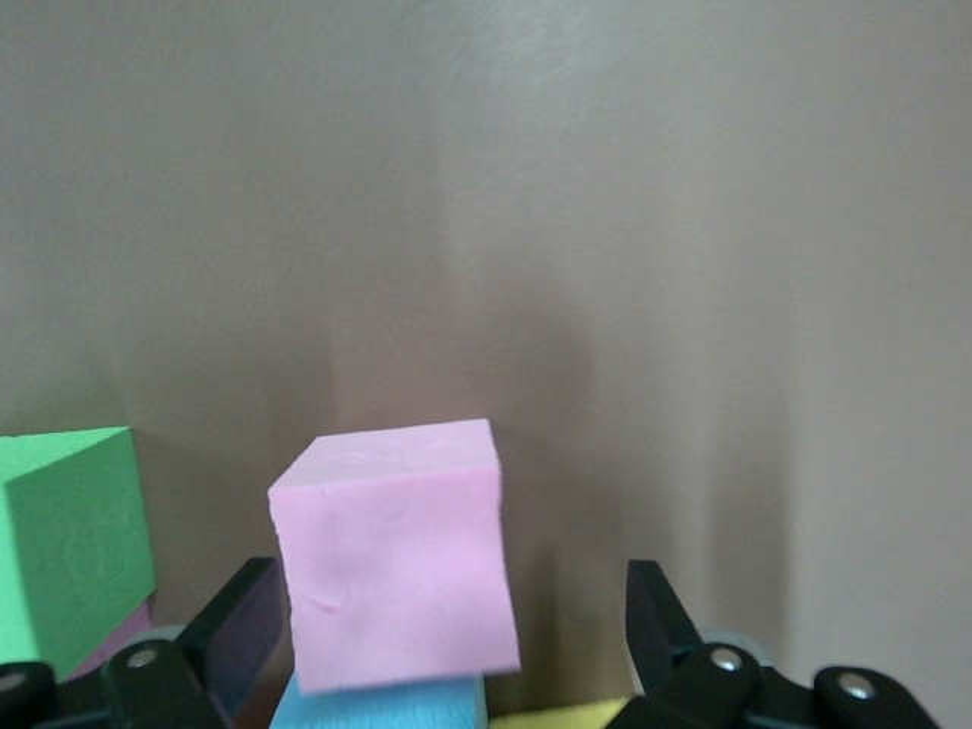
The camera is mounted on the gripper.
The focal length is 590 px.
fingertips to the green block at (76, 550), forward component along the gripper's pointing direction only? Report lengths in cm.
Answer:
1.0cm
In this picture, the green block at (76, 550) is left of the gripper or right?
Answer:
Left
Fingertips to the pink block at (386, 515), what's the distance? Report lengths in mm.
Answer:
35mm
